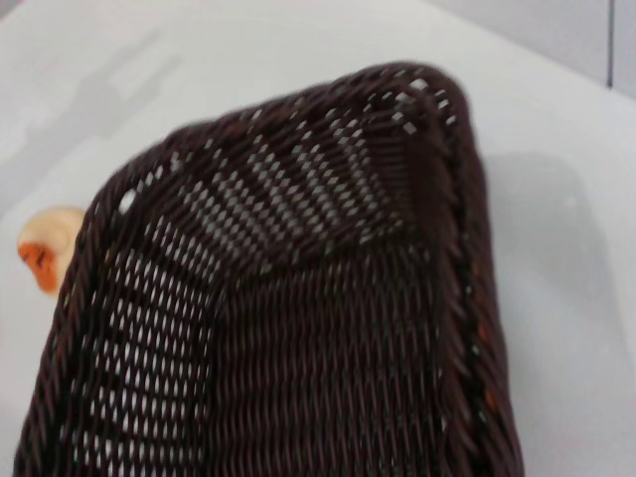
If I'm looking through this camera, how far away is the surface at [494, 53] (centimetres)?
37.4 cm

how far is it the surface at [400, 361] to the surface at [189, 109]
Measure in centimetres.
26.3 cm

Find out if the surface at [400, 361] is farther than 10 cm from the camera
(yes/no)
Yes

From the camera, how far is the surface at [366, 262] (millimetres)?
330 mm

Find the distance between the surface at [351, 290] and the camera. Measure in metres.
0.325 m

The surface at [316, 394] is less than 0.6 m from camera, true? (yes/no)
Yes

